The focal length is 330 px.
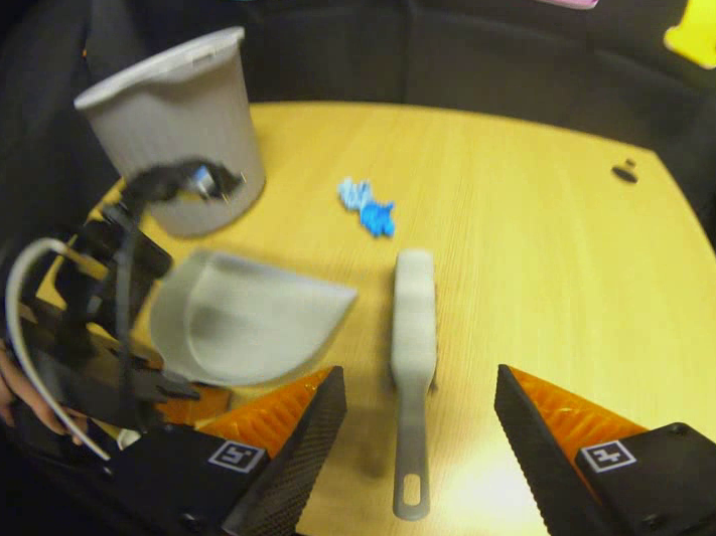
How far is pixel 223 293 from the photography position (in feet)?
1.002

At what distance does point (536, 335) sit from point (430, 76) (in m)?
0.473

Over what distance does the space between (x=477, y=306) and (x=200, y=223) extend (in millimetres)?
310

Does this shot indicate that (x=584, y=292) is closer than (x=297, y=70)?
Yes

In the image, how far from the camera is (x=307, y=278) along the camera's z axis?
0.309 meters

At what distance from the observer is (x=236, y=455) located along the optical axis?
7.4 cm

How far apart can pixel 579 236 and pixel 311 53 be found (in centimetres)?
53.6

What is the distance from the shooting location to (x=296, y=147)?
0.451m

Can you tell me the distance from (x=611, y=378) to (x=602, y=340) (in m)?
0.046

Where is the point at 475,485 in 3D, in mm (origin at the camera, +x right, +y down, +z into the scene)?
(81, 197, 186)

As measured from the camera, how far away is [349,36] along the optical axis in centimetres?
39.7

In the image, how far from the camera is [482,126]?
18.25 inches

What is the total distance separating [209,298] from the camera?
11.93 inches

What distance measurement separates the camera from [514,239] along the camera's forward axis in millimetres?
319

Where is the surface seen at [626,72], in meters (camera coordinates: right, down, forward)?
(0.428, -0.367, 0.291)

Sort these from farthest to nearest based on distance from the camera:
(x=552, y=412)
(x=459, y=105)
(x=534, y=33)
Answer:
(x=459, y=105)
(x=534, y=33)
(x=552, y=412)

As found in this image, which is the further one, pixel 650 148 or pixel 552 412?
pixel 650 148
